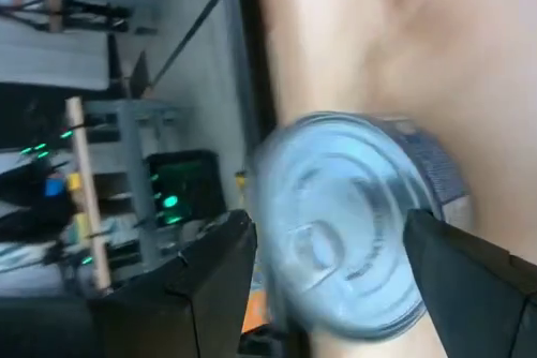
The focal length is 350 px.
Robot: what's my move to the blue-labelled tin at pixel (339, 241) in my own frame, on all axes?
right by 0.005 m / down by 0.013 m / forward by 0.014 m

